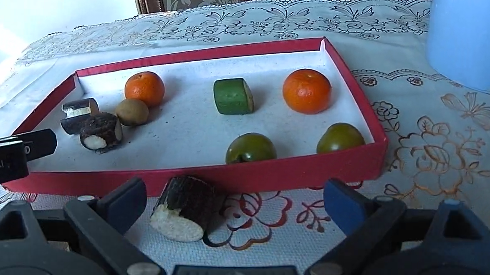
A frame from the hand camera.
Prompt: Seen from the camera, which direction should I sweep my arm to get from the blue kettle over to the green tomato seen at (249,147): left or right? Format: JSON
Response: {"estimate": "left"}

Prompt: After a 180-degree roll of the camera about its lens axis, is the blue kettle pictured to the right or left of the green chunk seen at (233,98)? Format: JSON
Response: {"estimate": "left"}

